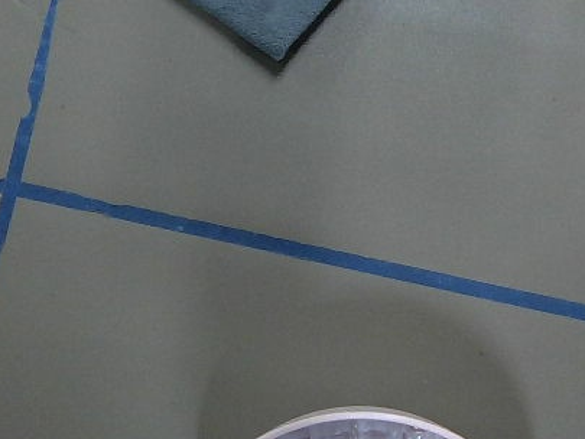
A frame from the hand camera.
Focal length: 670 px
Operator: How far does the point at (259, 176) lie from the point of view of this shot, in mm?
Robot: 426 millimeters, roughly.
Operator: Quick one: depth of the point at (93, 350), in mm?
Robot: Somewhere near 437 millimeters.
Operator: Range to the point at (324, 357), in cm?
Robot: Somewhere near 42 centimeters.
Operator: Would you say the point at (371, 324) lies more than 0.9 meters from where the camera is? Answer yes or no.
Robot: No.
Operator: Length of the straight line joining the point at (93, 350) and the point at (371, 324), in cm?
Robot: Estimated: 18 centimeters.
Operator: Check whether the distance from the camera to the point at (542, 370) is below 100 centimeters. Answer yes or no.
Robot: Yes.
